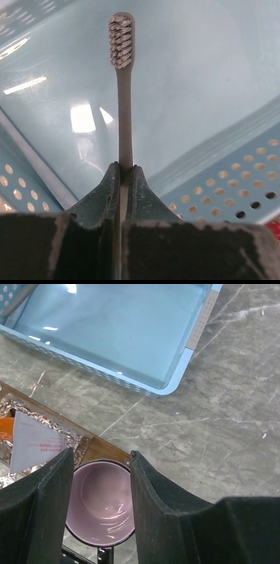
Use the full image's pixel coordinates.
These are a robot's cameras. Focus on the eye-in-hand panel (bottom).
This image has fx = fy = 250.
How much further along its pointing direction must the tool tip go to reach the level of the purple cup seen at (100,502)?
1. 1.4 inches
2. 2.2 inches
2. 2.2 inches

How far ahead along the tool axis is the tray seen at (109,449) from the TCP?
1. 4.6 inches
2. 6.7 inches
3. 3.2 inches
1. 4.6 inches

